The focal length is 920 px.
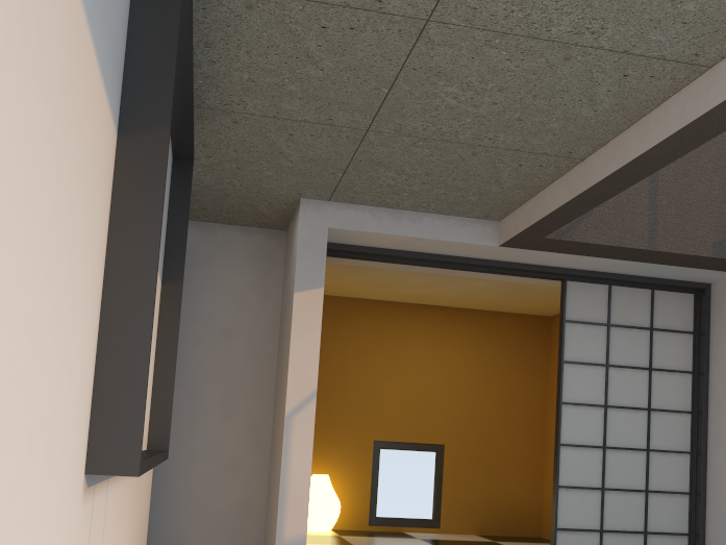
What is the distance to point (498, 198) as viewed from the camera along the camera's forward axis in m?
4.83

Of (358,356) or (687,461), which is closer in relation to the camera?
(687,461)

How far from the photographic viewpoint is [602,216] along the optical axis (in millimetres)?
5074

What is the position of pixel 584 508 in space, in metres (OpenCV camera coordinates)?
(1.38, 1.46, 5.57)

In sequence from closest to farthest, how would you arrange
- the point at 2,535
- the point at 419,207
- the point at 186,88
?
the point at 2,535, the point at 186,88, the point at 419,207

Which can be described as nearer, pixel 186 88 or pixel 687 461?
pixel 186 88

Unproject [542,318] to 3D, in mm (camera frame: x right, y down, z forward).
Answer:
(1689, 431, 8591)

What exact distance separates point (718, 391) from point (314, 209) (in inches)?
109

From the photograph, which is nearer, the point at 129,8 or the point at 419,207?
the point at 129,8

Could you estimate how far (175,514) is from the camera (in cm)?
547

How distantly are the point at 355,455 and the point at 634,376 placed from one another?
10.1 feet

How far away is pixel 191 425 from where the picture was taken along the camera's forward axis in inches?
220

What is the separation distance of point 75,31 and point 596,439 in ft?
16.0

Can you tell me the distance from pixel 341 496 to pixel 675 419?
3278 mm

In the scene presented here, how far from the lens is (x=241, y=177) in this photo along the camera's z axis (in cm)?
481

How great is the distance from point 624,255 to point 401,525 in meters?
3.80

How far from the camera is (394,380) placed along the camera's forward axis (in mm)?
8242

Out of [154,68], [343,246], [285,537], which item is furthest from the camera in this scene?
[343,246]

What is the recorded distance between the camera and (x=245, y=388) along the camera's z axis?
18.6 ft

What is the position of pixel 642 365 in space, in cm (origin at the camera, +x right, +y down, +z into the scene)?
(179, 59, 580)

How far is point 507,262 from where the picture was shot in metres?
5.65

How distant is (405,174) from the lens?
4548 millimetres

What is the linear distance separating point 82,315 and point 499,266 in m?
4.19
